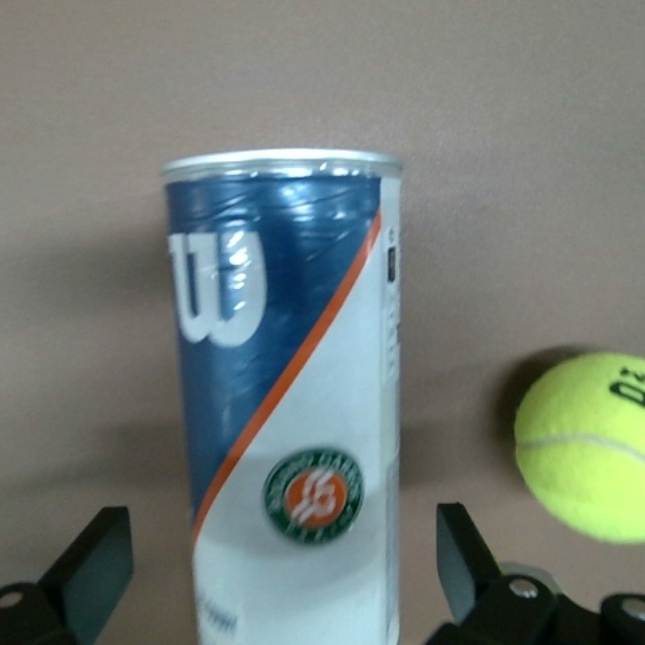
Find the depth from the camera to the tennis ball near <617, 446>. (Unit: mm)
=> 163
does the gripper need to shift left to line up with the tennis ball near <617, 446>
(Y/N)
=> N
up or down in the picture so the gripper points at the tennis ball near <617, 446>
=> up
